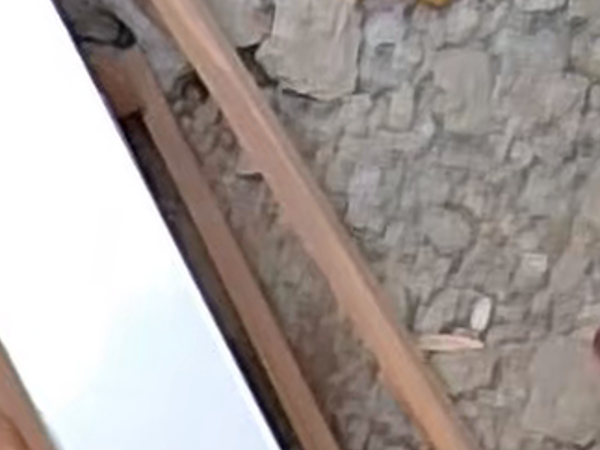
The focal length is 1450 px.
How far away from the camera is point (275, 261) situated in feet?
1.539

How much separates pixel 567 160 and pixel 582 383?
0.072 metres

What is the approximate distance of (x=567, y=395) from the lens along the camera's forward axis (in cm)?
45.3

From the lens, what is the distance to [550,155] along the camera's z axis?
1.529 ft

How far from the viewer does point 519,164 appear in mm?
469

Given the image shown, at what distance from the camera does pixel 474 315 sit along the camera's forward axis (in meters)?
0.461

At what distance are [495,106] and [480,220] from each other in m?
0.037

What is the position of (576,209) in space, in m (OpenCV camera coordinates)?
(0.088, -0.005, 0.461)

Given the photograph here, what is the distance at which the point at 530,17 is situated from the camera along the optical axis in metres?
0.475

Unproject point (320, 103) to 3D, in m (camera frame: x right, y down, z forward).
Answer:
(0.007, -0.039, 0.475)

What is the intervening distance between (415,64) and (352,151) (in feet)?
0.115

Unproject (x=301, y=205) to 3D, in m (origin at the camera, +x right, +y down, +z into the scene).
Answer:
(0.001, -0.006, 0.426)

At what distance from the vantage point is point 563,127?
1.516ft

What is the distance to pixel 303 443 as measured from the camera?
0.426 m

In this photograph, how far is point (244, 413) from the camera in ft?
1.197
